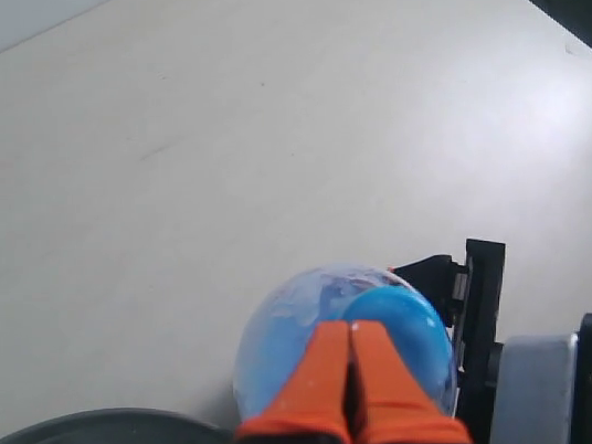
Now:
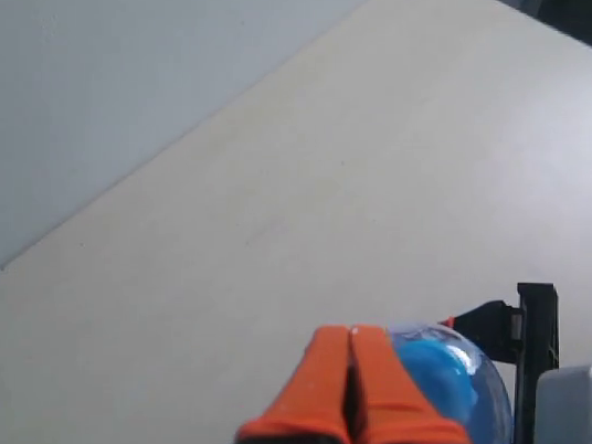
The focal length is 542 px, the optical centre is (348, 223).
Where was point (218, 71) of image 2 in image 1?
out of view
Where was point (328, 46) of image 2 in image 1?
out of view
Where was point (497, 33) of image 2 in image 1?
out of view
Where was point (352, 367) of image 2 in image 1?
on the gripper
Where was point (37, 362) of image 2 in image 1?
out of view
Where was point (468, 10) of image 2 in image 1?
out of view
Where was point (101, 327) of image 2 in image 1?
out of view
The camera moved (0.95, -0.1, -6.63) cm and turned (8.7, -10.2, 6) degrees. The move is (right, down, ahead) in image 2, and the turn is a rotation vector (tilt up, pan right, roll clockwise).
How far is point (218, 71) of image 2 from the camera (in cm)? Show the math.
Same point in image 1: out of view, so can't triangulate
Depth by eye ≈ 55.2 cm
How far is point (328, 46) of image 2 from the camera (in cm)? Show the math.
Same point in image 1: out of view, so can't triangulate
Depth by eye ≈ 64.8 cm
